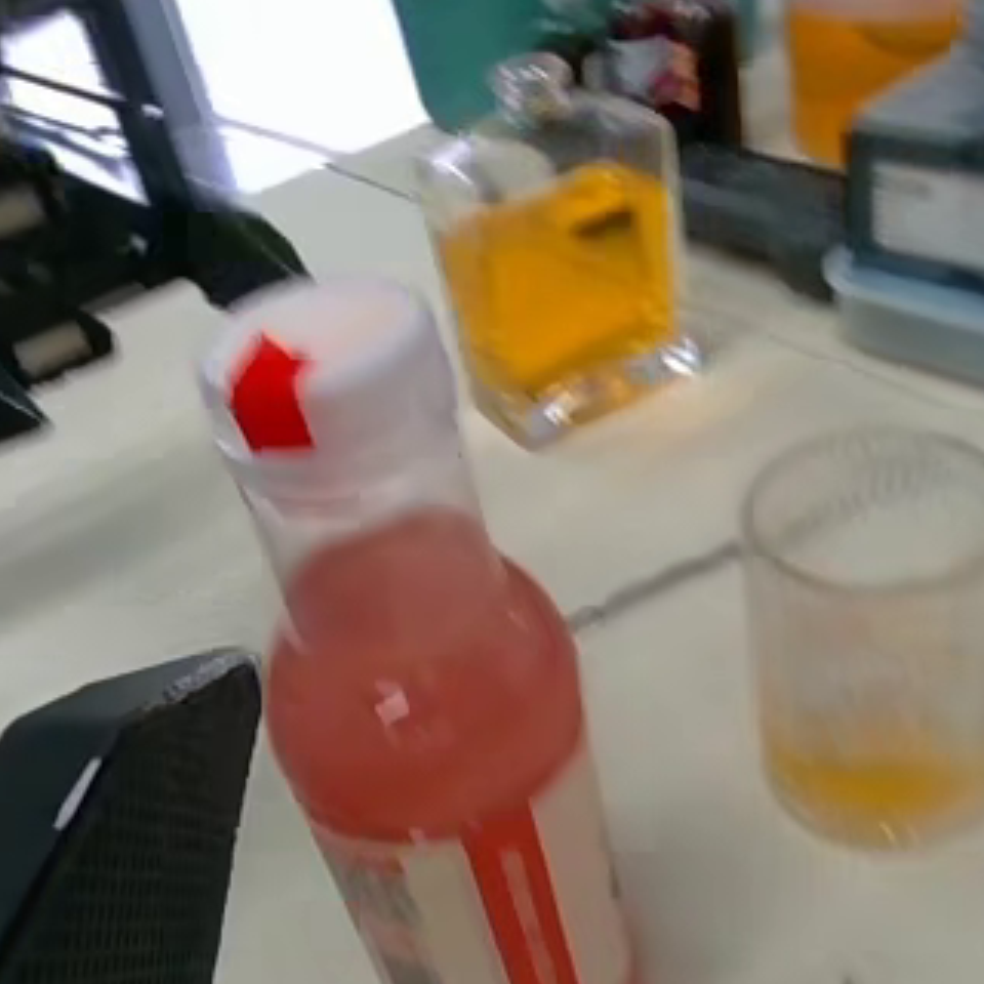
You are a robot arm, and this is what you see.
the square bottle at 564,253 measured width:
9.8 cm.
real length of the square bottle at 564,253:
14.3 cm.
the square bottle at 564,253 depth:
47.4 cm.
